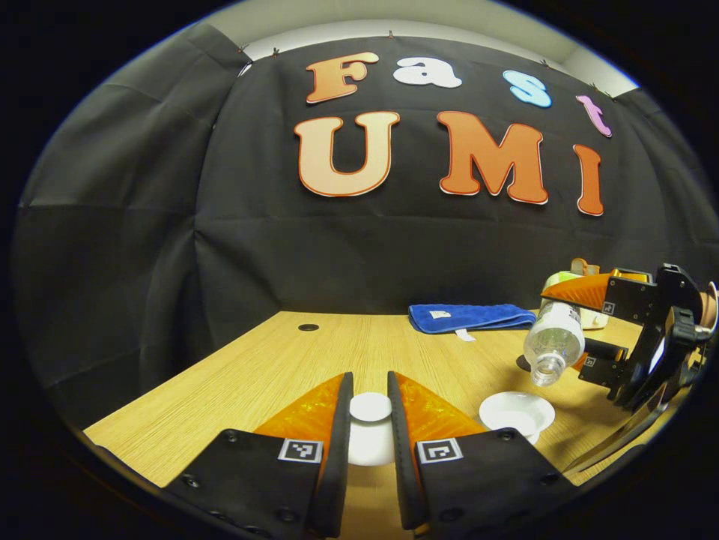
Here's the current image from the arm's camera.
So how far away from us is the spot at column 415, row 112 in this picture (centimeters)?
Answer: About 59.0 centimeters.
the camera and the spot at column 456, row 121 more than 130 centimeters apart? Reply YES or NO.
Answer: NO.
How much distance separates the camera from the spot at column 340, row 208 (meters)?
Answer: It's about 0.686 meters away.
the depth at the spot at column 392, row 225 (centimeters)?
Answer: About 68.6 centimeters from the camera.
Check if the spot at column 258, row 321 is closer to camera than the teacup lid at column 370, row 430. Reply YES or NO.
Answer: NO.
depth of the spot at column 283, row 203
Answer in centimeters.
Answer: 68.6 centimeters, roughly.
